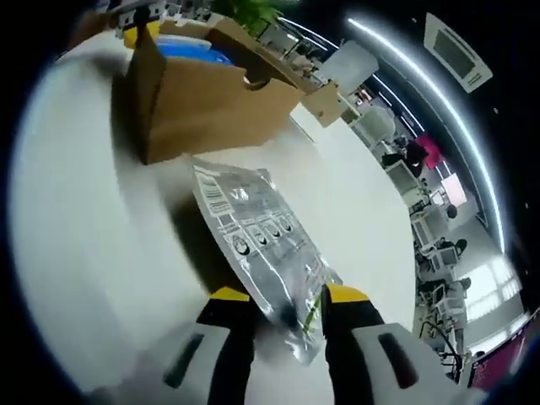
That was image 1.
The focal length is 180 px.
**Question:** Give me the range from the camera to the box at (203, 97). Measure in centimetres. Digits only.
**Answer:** 9.5

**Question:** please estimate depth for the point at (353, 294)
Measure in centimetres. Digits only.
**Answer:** 8.9

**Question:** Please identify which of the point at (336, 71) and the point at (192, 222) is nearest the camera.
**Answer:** point at (192, 222)

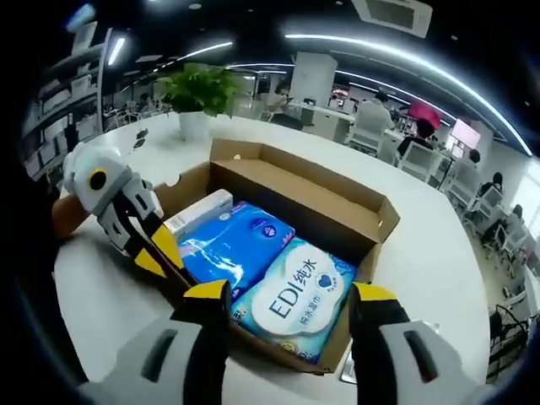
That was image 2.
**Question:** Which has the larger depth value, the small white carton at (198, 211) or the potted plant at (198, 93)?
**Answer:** potted plant

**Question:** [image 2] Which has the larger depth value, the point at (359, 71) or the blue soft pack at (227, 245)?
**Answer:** point at (359, 71)

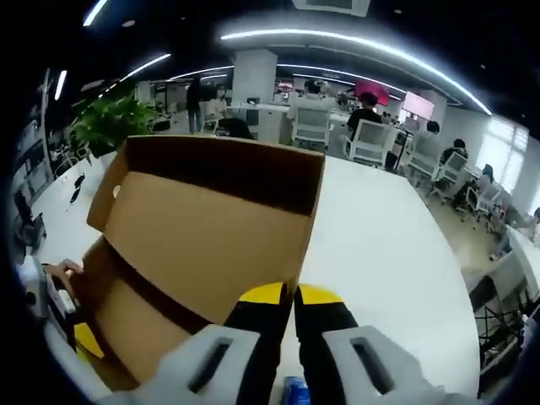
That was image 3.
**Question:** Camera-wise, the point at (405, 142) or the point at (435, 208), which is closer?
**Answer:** point at (435, 208)

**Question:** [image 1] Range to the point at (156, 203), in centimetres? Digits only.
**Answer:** 10.7

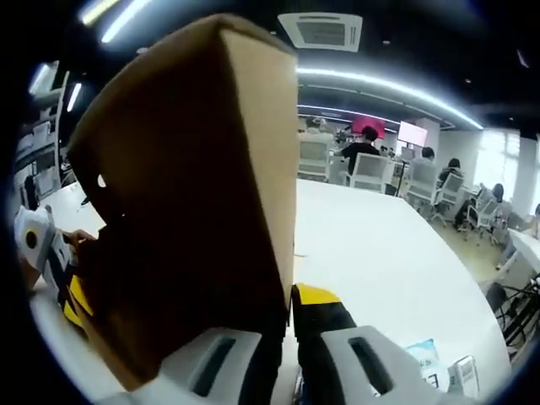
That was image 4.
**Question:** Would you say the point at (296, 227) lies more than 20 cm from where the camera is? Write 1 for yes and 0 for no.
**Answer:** 1

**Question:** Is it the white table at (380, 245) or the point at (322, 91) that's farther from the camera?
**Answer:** point at (322, 91)

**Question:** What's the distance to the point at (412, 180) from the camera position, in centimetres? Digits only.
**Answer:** 207.4

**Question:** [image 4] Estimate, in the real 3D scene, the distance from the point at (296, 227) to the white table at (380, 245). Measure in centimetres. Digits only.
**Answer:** 20.7

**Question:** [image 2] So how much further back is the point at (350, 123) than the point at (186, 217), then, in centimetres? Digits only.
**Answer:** 233.3

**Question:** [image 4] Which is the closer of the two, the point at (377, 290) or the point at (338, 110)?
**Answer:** point at (377, 290)

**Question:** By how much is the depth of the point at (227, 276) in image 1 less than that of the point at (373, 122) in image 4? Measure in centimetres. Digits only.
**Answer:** 239.4

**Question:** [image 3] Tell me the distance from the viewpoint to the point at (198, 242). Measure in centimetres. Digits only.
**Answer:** 16.8

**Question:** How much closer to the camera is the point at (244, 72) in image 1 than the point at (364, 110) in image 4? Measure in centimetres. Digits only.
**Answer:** 366.4

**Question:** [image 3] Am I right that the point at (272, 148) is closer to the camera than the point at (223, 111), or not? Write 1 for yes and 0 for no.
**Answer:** 1

